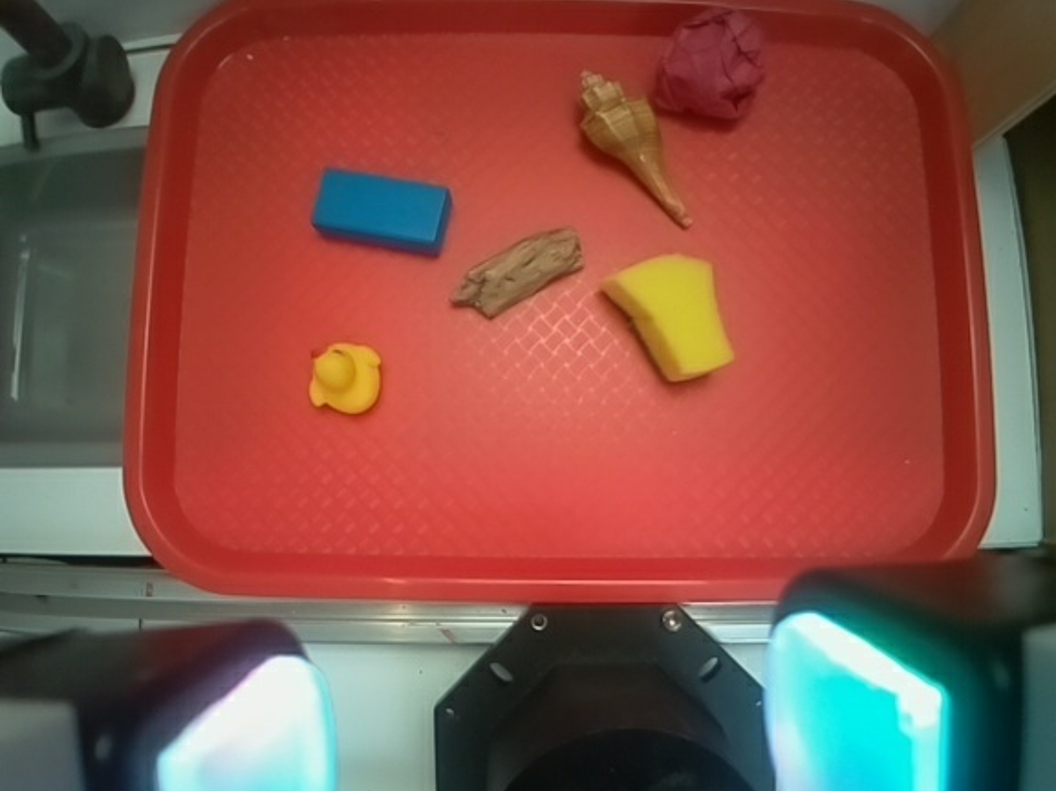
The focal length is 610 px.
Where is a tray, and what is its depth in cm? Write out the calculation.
Position in the image: (548, 455)
Edges: (134, 300), (983, 300)
Size in the image = 983 - 134 = 849 px
Physical size: about 40.2 cm
Depth = focal length * physical size / size in the image = 610 * 40.2 / 849 = 28.9 cm
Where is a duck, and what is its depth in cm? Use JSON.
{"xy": [343, 381], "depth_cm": 26.3}
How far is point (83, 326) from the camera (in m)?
0.289
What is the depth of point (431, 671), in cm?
27.8
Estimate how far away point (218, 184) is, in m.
0.288
